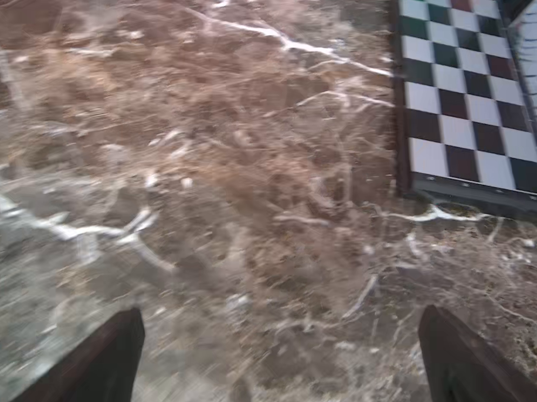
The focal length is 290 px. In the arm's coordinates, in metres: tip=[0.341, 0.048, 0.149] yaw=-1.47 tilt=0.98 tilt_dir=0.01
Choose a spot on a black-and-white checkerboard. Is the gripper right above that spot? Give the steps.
Black-and-white checkerboard: pixel (474, 151)
Where the gripper would land: (252, 332)
Error right in the image ≈ 0.194 m
Error up in the image ≈ 0.137 m
Image right, in the arm's axes = (cos(yaw), sin(yaw)) = (cos(-1.47), sin(-1.47)) = (0.101, -0.995)
Image up, in the arm's axes = (-sin(yaw), cos(yaw)) = (0.995, 0.101)
Move = error right * image right + error up * image up = 0.194 * (0.101, -0.995) + 0.137 * (0.995, 0.101) = (0.156, -0.179) m
Target = tip + move = (0.341, 0.048) + (0.156, -0.179) = (0.497, -0.131) m
Length of the move = sqrt(0.156^2 + (-0.179)^2) = 0.237 m
Lined up (within 0.02 m)? 0.237 >= 0.02, so no
